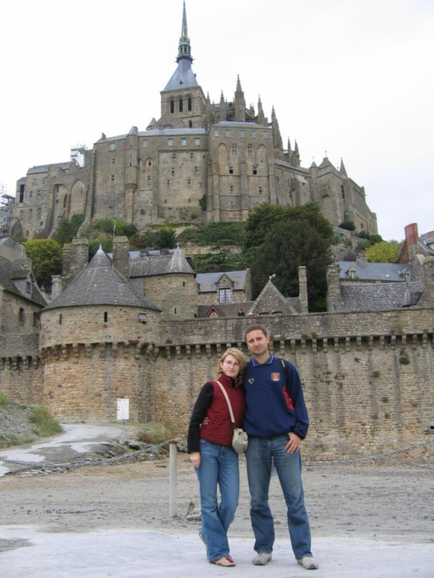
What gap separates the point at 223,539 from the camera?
7906 mm

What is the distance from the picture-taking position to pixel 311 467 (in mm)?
25469

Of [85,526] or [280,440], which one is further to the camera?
[85,526]

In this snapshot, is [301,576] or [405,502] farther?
[405,502]

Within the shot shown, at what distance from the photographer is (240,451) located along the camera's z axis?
8320mm

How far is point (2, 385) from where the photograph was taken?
114ft

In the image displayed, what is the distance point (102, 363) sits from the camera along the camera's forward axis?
3081 cm

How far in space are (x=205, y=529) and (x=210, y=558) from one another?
18.0 inches

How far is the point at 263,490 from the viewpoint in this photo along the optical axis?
8.33 metres

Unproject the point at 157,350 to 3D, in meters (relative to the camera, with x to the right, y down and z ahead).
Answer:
(-2.84, 2.90, 32.38)

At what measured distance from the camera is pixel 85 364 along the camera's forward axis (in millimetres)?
30797

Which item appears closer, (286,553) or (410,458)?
(286,553)

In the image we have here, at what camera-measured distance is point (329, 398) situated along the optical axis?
103ft

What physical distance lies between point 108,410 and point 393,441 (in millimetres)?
12740

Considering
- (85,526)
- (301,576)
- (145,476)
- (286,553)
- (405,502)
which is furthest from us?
(145,476)

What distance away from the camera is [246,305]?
49469 mm

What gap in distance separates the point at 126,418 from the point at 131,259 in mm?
16163

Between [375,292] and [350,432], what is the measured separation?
65.6ft

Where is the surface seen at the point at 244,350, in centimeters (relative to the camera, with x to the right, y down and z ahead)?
(134, 300, 3306)

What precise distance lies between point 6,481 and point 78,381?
13.3 m

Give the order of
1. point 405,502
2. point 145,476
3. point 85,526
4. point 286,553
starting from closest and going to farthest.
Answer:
point 286,553, point 85,526, point 405,502, point 145,476

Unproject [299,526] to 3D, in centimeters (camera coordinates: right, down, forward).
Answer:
(95, 273, 785)

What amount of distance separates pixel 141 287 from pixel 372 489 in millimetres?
24315
